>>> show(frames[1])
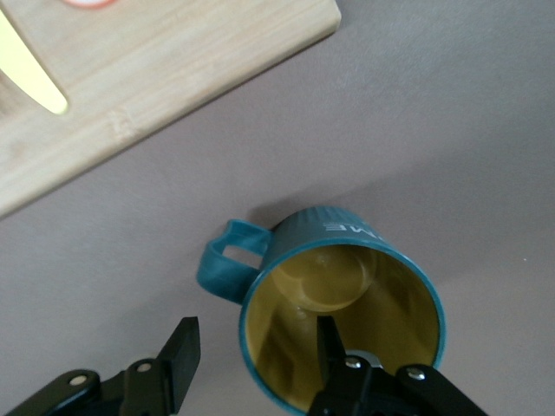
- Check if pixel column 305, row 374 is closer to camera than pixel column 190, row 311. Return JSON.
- {"result": true}
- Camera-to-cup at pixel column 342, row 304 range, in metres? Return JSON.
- {"result_m": 0.218}
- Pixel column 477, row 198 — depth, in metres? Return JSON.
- {"result_m": 0.215}
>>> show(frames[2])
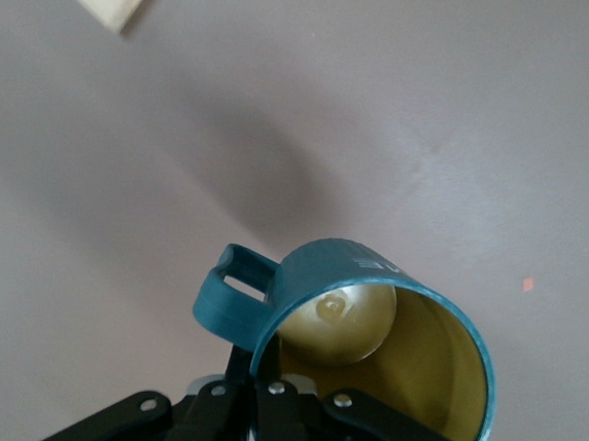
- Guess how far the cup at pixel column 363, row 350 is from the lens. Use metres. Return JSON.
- {"result_m": 0.216}
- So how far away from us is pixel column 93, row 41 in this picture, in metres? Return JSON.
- {"result_m": 0.350}
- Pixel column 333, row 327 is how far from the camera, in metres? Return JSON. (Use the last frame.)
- {"result_m": 0.213}
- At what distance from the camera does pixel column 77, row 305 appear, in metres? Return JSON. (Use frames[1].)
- {"result_m": 0.240}
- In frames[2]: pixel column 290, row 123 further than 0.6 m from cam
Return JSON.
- {"result": false}
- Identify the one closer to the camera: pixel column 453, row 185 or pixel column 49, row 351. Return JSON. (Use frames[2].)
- {"result": "pixel column 453, row 185"}
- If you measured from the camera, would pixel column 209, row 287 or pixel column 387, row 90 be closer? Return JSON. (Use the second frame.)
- {"result": "pixel column 209, row 287"}
